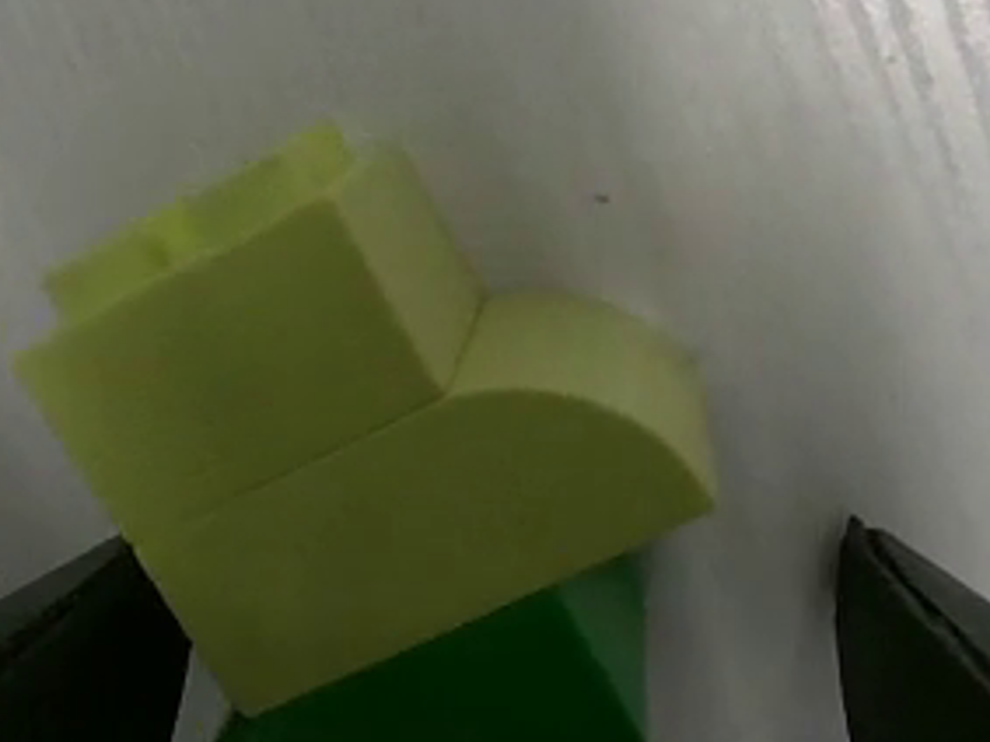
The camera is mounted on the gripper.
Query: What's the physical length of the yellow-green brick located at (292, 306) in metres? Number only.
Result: 0.041
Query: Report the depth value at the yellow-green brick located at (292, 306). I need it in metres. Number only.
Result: 0.109
